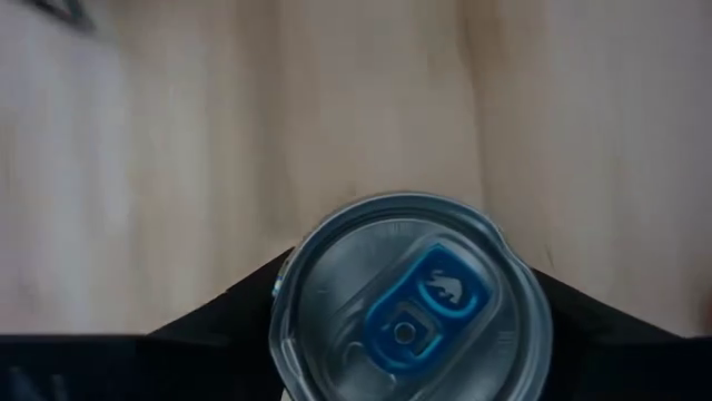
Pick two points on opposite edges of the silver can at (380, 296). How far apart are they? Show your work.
Actual span ≈ 5.4 cm
Endpoints: (276, 296), (544, 296)
Span in the image = 544 - 276 = 268 px
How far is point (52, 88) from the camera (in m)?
0.259
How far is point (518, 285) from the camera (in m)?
0.077
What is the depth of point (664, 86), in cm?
19.3
